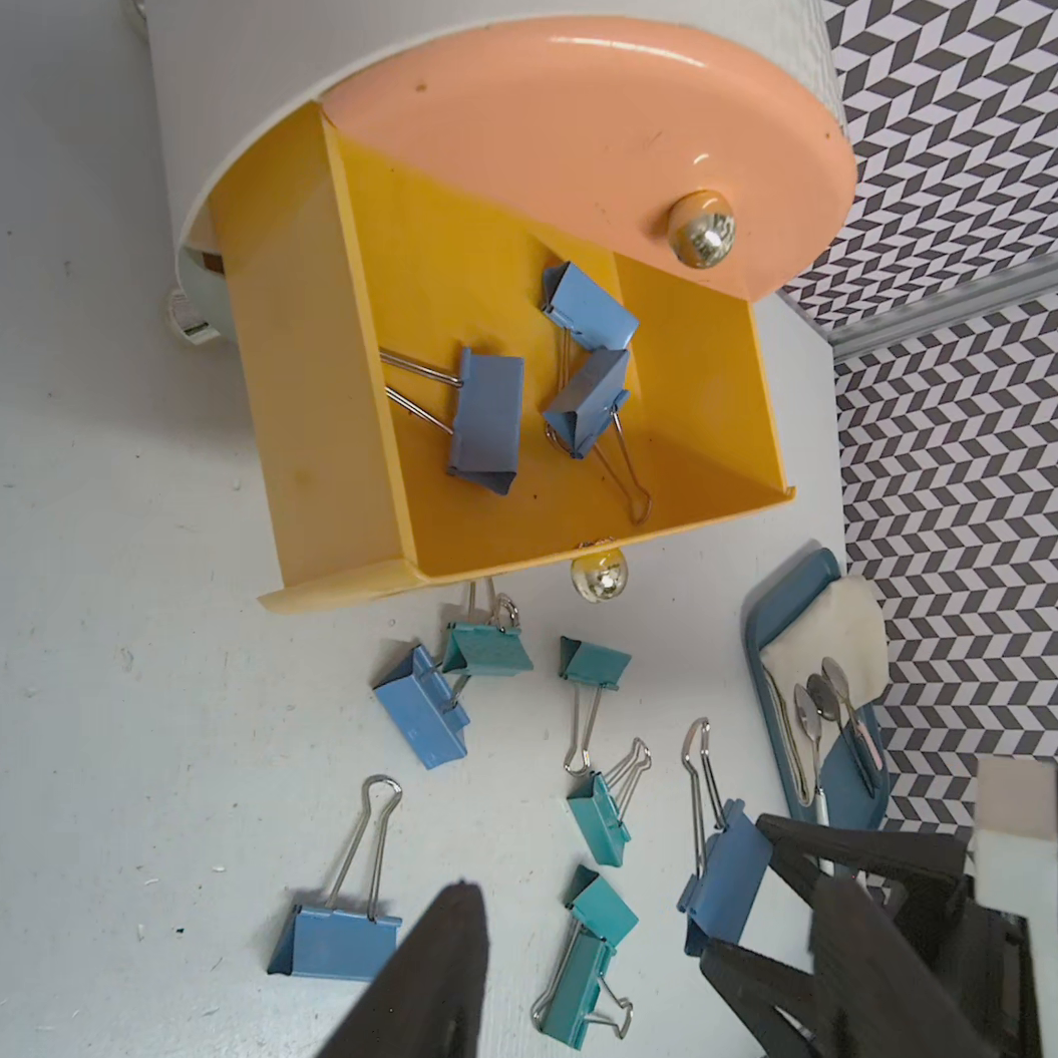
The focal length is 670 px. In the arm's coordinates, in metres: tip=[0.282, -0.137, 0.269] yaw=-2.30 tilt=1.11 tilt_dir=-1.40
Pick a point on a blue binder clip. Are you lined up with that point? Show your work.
Blue binder clip: pixel (336, 945)
Spot straight below the gripper: (75, 804)
Error right in the image ≈ 0.104 m
Error up in the image ≈ -0.060 m
Image right, in the arm's axes = (cos(yaw), sin(yaw)) = (cos(-2.30), sin(-2.30)) = (-0.666, -0.746)
Image up, in the arm's axes = (-sin(yaw), cos(yaw)) = (0.746, -0.666)
Move = error right * image right + error up * image up = 0.104 * (-0.666, -0.746) + (-0.060) * (0.746, -0.666) = (-0.114, -0.038) m
New position = tip + move = (0.282, -0.137) + (-0.114, -0.038) = (0.168, -0.175) m
Distance to move = sqrt((-0.114)^2 + (-0.038)^2) = 0.120 m
Lined up (within 0.02 m)? 0.120 >= 0.02, so no
